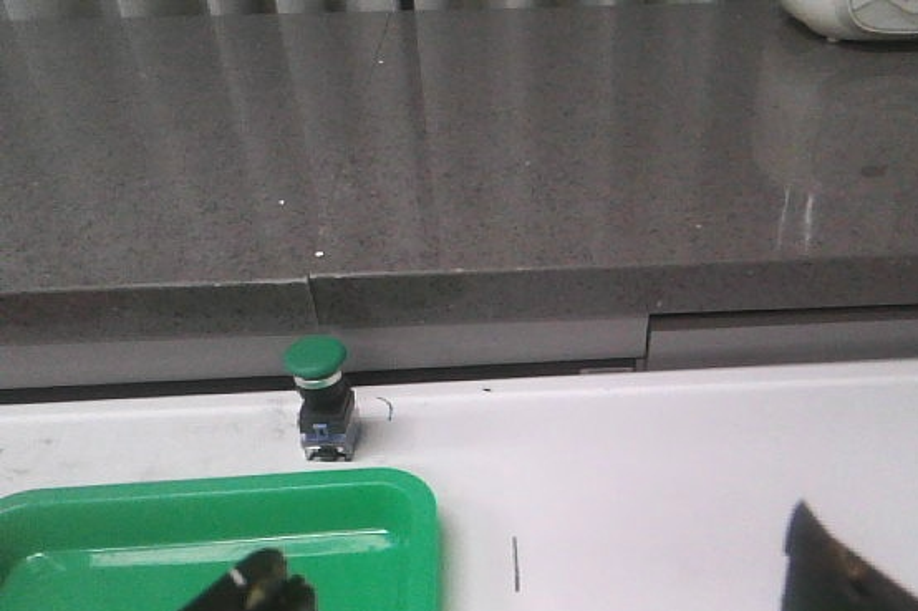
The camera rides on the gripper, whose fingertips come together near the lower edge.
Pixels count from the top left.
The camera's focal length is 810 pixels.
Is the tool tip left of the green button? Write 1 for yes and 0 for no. 0
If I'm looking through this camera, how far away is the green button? Looks like 0.494 m.
